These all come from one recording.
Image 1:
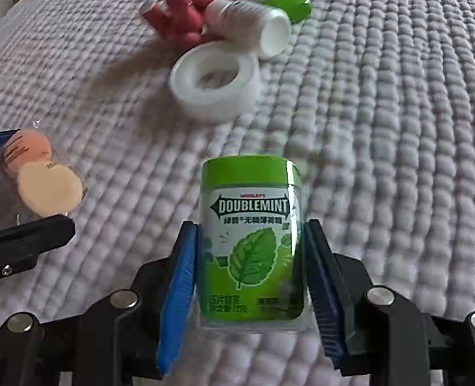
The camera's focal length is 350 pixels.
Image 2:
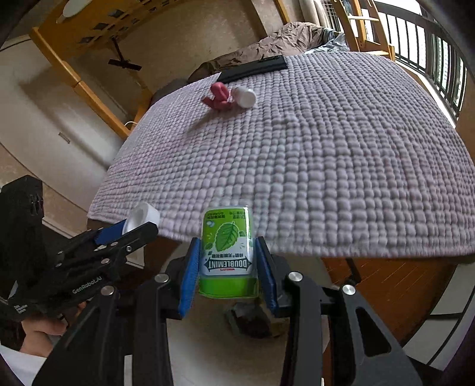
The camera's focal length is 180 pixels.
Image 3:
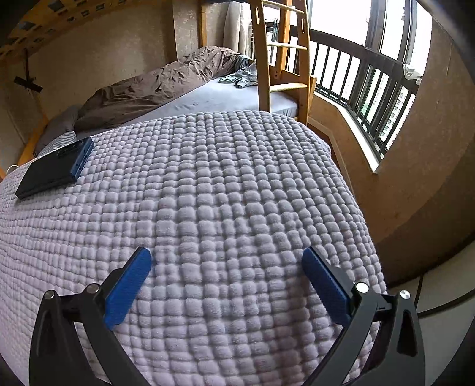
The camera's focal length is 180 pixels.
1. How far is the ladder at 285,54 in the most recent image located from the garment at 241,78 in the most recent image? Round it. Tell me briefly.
43 centimeters or so.
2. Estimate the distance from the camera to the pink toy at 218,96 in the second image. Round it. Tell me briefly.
Somewhere near 26 centimeters.
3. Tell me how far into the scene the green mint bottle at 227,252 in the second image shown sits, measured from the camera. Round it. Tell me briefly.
Maybe 11 centimeters.
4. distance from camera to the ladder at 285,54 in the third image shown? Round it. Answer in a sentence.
It's about 100 centimeters away.
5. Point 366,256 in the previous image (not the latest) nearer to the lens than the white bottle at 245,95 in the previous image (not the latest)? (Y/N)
Y.
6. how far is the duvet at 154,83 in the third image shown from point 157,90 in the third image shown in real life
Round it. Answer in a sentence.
It comes to 16 centimeters.
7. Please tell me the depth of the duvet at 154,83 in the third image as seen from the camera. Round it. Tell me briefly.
122 centimeters from the camera.
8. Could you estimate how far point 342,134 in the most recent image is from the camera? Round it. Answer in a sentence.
I'd say 129 centimeters.
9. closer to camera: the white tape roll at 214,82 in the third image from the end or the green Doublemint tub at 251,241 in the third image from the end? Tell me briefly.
the green Doublemint tub
